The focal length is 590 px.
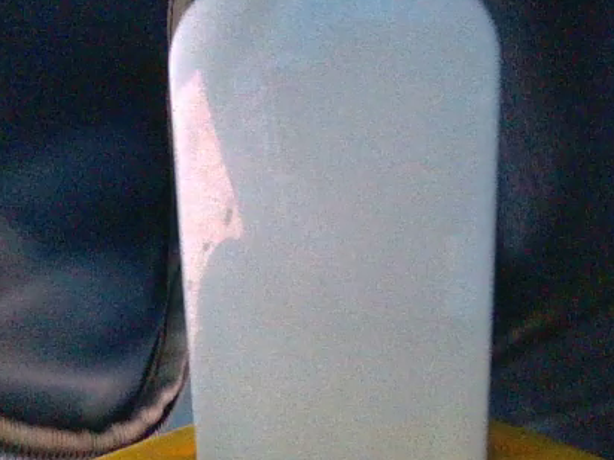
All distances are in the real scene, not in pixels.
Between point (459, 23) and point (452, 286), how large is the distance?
0.03m

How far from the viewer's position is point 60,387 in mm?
129

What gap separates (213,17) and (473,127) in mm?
28

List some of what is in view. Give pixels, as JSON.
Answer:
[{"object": "pencil case", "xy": [66, 240]}]

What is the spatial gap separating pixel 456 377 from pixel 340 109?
0.097ft

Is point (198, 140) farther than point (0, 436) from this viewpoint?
No

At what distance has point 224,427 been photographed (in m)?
0.06

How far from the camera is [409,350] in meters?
0.06

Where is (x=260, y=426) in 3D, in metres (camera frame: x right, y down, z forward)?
(-0.005, 0.021, 0.062)

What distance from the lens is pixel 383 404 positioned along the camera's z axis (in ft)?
0.20

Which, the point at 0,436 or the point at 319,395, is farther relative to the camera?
the point at 0,436

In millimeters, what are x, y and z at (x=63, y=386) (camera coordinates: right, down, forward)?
(-53, 34, 129)

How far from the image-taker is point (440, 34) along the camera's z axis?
0.06 m

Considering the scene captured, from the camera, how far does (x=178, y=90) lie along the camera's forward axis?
0.06 meters

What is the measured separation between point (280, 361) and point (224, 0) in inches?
1.44

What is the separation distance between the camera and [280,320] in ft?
0.20

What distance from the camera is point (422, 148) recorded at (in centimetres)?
5.6
